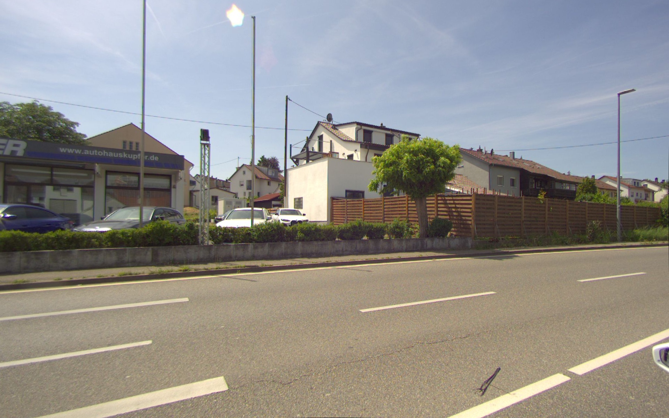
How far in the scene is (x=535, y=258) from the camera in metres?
11.2

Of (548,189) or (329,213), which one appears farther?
(548,189)

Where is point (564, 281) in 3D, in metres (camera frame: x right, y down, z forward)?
(5.04, 1.50, 7.58)

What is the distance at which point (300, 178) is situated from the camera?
26.9m

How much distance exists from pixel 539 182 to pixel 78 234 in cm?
5467

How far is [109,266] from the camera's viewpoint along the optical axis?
25.7 ft

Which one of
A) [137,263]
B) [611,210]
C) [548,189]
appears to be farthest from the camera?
[548,189]

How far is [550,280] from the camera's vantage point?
761cm

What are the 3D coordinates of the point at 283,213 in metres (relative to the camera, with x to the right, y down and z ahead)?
(-3.34, 0.12, 21.26)

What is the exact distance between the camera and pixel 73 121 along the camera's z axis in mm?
37105

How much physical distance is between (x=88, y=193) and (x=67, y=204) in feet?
14.9

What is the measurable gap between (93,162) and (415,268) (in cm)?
1606

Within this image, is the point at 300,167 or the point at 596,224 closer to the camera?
the point at 596,224

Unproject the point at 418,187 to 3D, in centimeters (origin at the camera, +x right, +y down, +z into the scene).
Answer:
(328, -90, 1370)

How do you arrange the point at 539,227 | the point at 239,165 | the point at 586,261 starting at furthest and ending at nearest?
the point at 239,165 → the point at 539,227 → the point at 586,261

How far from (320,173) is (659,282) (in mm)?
18952

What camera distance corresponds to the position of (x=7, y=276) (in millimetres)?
6727

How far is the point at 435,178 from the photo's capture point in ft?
43.7

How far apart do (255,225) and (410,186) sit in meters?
6.54

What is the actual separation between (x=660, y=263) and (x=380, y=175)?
9018 millimetres

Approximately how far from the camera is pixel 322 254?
34.8 feet

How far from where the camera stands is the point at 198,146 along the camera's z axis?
929 centimetres

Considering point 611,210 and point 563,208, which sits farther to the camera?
point 611,210
